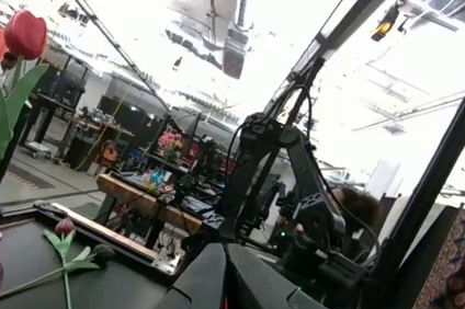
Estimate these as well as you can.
> If this photo were rotated a quarter turn clockwise, which part would the red tulip at column 25, row 29 end up in, top or bottom?
(A) bottom (B) top
B
> Which way, left or right, is the wrong direction to pan the camera to centre the red tulip at column 25, row 29?
(A) right (B) left
A
